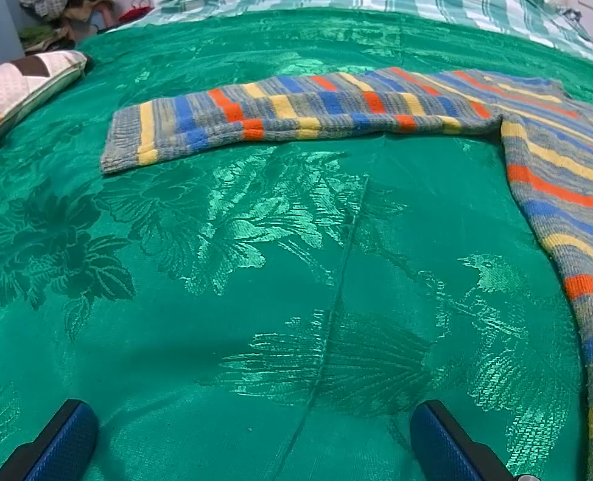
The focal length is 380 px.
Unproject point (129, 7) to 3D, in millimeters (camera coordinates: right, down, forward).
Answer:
(-862, -1353, 1666)

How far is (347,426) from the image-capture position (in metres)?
0.09

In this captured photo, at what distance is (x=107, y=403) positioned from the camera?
0.09 meters

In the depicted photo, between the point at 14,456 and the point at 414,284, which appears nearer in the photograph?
the point at 14,456

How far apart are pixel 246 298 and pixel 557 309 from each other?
0.372ft

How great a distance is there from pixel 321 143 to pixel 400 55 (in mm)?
256

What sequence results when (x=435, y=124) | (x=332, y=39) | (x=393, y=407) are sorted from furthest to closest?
1. (x=332, y=39)
2. (x=435, y=124)
3. (x=393, y=407)

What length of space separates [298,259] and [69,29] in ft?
7.28

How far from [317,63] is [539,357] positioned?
32.1 centimetres

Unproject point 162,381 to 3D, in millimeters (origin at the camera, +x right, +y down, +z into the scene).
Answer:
(-38, 39, 96)

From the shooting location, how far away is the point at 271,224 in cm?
14.6

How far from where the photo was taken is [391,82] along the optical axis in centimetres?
26.1

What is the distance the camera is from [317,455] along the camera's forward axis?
81 millimetres

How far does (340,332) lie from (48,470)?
8.7cm

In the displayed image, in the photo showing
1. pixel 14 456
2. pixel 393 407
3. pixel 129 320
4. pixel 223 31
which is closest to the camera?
pixel 14 456

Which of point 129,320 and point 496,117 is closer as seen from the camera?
point 129,320

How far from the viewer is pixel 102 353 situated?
0.10 meters

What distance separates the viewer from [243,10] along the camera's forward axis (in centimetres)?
102.9

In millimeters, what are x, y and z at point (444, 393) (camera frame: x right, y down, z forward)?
(42, 40, 92)

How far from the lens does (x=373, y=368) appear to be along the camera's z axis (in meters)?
0.10

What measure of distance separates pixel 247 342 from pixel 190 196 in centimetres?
8.4

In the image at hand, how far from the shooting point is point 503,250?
0.447 ft

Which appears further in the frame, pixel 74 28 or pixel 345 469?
pixel 74 28
